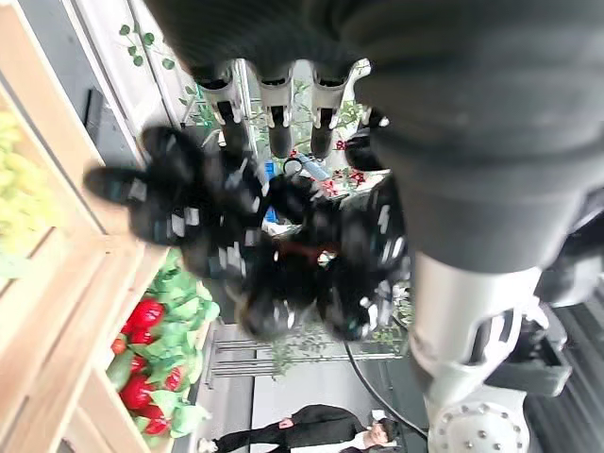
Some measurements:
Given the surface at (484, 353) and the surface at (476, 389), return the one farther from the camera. The surface at (476, 389).
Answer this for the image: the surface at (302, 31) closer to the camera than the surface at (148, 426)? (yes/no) Yes.
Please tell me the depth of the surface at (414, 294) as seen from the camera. Around 8.0 centimetres.
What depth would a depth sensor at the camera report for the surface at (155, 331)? Around 48.1 centimetres.
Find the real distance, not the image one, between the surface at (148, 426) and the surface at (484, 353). Around 48.6 centimetres.
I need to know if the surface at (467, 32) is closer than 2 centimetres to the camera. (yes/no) No.
